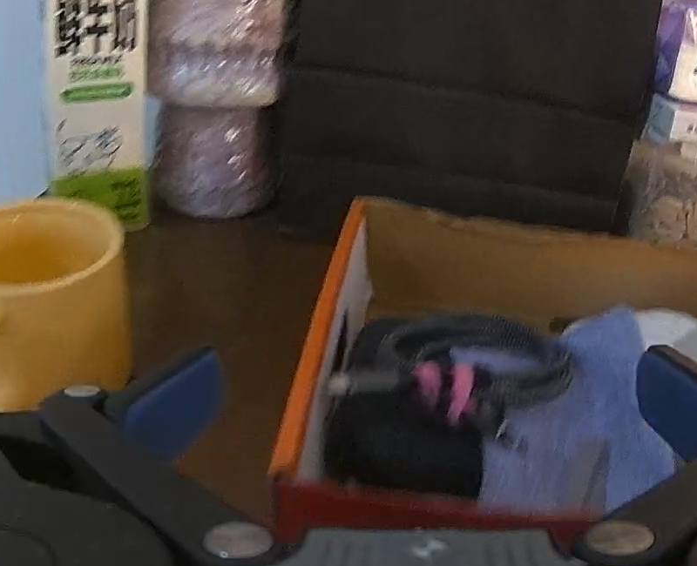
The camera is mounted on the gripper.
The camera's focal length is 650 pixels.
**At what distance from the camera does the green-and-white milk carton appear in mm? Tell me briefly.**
Roughly 403 mm.

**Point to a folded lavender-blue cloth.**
<598, 394>

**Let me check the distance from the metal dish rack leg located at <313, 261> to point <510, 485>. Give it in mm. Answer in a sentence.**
The camera can't see the metal dish rack leg from here.

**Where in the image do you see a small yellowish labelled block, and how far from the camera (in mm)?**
This photo doesn't show any small yellowish labelled block.

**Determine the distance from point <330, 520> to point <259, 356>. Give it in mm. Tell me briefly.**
Around 178 mm, point to point.

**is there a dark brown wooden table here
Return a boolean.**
True

